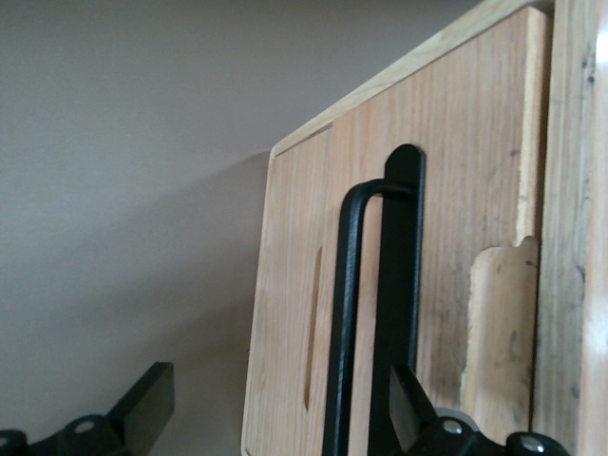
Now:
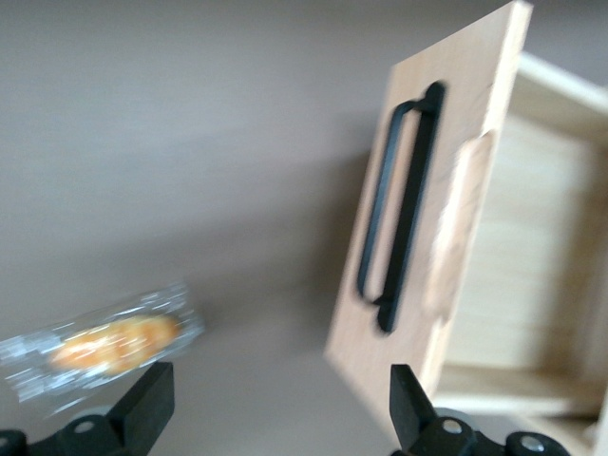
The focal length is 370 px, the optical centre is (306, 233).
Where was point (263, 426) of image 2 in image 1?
out of view
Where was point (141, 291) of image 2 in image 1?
out of view
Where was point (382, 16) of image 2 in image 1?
[153, 19]
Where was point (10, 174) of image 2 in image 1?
out of view
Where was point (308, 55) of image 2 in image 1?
[24, 81]
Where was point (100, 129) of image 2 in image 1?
out of view
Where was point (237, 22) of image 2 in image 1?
out of view
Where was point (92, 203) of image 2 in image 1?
out of view
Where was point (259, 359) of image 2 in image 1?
out of view
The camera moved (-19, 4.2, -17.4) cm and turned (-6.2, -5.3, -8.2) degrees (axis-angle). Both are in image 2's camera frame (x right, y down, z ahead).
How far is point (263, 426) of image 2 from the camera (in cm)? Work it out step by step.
Match in image 1: out of view, so can't triangulate
Depth by eye ≈ 52.9 cm
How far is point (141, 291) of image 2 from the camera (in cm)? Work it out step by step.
Match in image 1: out of view, so can't triangulate
Depth by eye ≈ 44.9 cm
